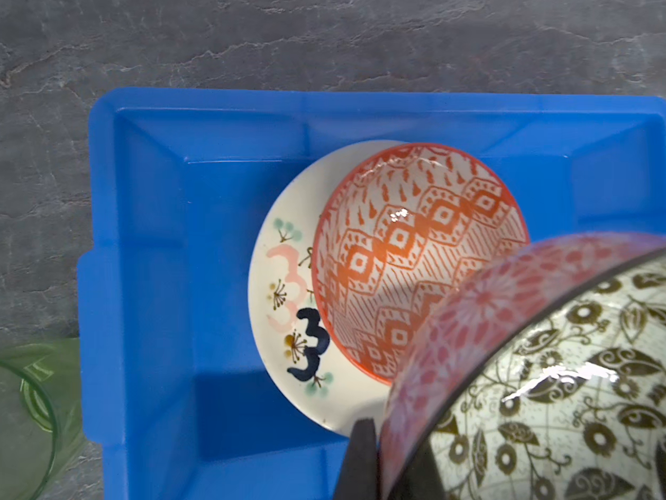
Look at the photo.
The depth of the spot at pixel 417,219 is 0.221 meters.
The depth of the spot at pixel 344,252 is 0.209 meters.
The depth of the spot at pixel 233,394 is 0.291 meters.
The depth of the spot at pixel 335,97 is 0.204 meters.
